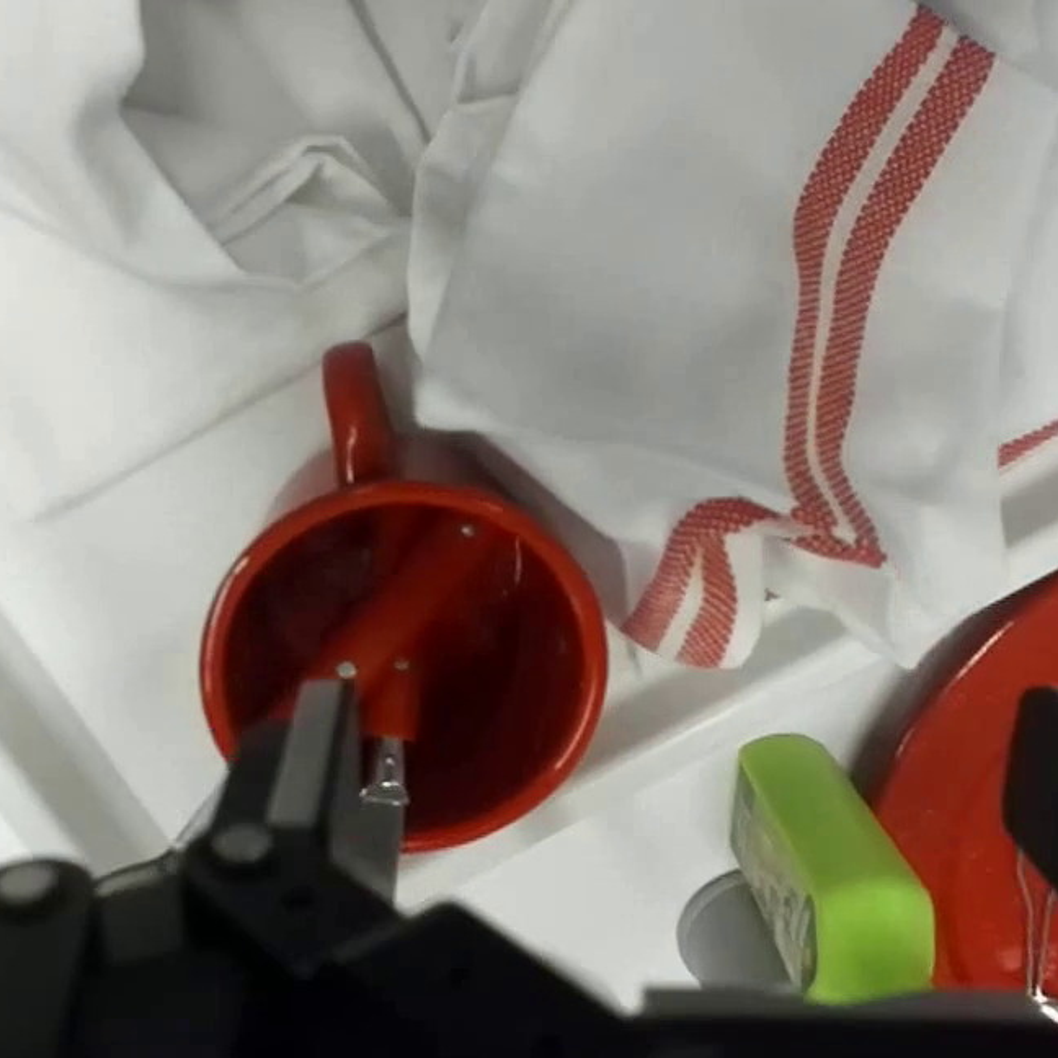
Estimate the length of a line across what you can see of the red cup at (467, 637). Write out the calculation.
True span ≈ 8.4 cm
Opposite edges: (261, 532), (600, 705)
Apparent span = √((600 − 261)² + (705 − 532)²) = 381 px
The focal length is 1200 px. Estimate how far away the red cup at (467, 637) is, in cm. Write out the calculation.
Distance = focal length × true span ÷ apparent span = 1200 × 8.4 ÷ 381 = 26.5 cm
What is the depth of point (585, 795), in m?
0.335
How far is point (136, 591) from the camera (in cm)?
34.4
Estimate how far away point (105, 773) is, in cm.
36.4
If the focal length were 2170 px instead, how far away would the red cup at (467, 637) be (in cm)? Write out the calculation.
Distance = focal length × true span ÷ apparent span = 2170 × 8.4 ÷ 381 = 47.8 cm
